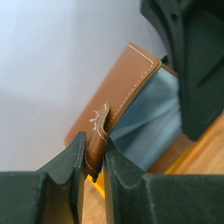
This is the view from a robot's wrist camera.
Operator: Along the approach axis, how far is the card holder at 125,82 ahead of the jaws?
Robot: 1.8 cm
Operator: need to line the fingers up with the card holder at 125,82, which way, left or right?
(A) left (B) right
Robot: B
